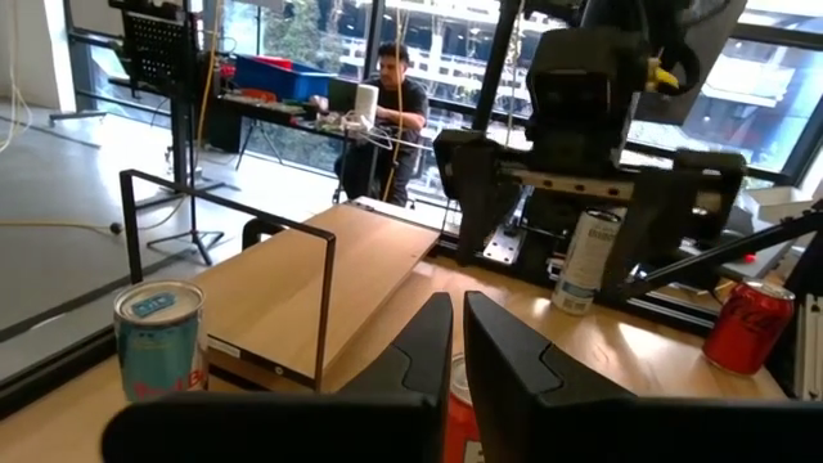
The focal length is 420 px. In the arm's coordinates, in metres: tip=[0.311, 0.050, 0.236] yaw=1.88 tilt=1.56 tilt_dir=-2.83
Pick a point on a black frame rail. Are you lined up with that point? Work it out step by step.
Black frame rail: pixel (275, 220)
Going straight down, the gripper lands: below the image
Error right in the image ≈ -0.106 m
Error up in the image ≈ 0.204 m
Image right, in the arm's axes = (cos(yaw), sin(yaw)) = (cos(1.88), sin(1.88)) = (-0.304, 0.953)
Image up, in the arm's axes = (-sin(yaw), cos(yaw)) = (-0.953, -0.304)
Move = error right × image right + error up × image up = -0.106 × (-0.304, 0.953) + 0.204 × (-0.953, -0.304) = (-0.162, -0.163) m
New position = tip + move = (0.311, 0.050) + (-0.162, -0.163) = (0.149, -0.113) m
Distance to move = √((-0.162)² + (-0.163)²) = 0.230 m
Lined up (within 0.02 m)? 0.230 ≥ 0.02, so no
